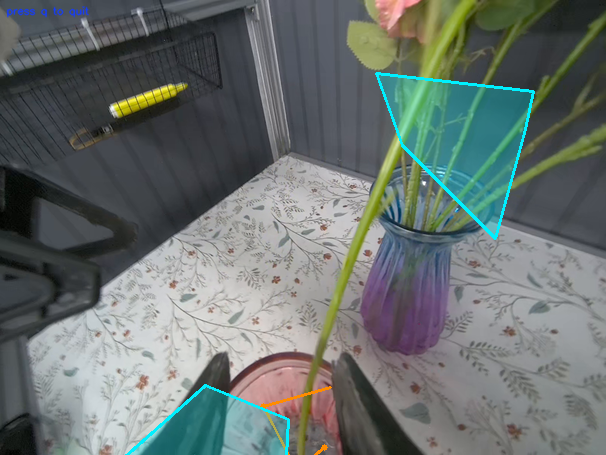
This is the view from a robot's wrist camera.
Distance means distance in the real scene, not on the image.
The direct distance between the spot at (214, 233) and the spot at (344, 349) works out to 36.3 centimetres.
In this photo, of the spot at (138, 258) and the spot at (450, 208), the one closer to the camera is the spot at (450, 208).
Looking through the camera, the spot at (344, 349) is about 37.4 centimetres away.
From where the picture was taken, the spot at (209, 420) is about 7.0 centimetres away.
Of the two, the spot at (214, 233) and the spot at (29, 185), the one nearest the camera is the spot at (29, 185).
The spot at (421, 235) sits 21.7 centimetres from the camera.
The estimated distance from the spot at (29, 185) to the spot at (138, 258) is 52.0 centimetres.
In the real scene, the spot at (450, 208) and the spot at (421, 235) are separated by 6.0 centimetres, point to point.
